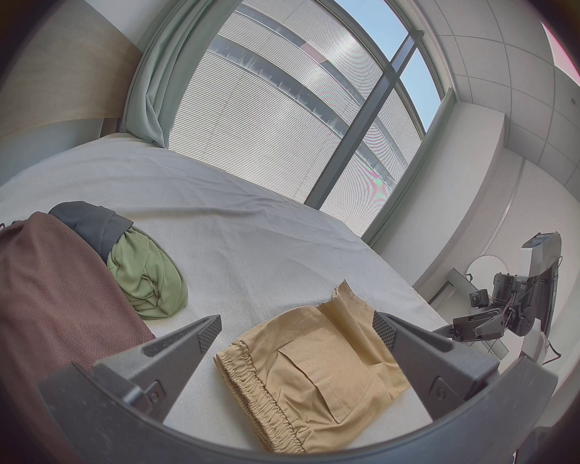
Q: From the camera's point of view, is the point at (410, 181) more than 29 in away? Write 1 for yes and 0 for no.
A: 1
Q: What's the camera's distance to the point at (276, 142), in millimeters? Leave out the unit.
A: 1129
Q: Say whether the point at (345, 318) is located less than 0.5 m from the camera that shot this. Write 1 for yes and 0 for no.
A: 1
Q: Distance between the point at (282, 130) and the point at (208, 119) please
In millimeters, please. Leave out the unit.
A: 525
